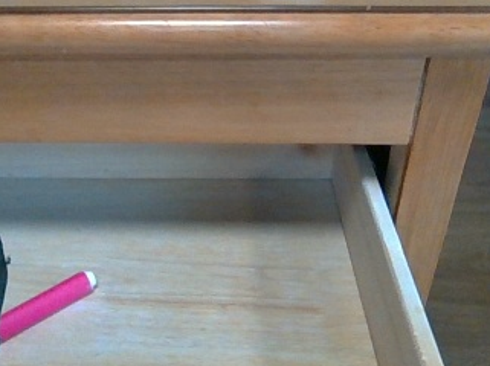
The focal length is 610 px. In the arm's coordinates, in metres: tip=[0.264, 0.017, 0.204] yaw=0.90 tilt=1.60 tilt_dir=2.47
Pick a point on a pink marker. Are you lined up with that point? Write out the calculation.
Pink marker: pixel (45, 305)
Going straight down, the gripper lands: below the picture
Gap right in the picture ≈ -0.114 m
Gap up in the picture ≈ 0.216 m
Picture right, in the arm's axes = (cos(yaw), sin(yaw)) = (cos(0.90), sin(0.90)) = (0.622, 0.783)
Picture up, in the arm's axes = (-sin(yaw), cos(yaw)) = (-0.783, 0.622)
Move = gap right × picture right + gap up × picture up = -0.114 × (0.622, 0.783) + 0.216 × (-0.783, 0.622) = (-0.240, 0.045) m
Target = tip + move = (0.264, 0.017) + (-0.240, 0.045) = (0.024, 0.062) m
Distance to move = √((-0.240)² + 0.045²) = 0.244 m
Lined up (within 0.02 m)? 0.244 ≥ 0.02, so no
